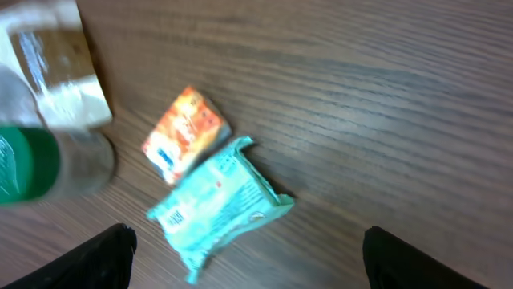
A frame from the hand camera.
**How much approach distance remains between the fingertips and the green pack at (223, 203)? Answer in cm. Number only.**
9.7

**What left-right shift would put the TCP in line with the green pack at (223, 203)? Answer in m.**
left by 0.025

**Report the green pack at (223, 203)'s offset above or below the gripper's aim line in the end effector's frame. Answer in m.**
down by 0.058

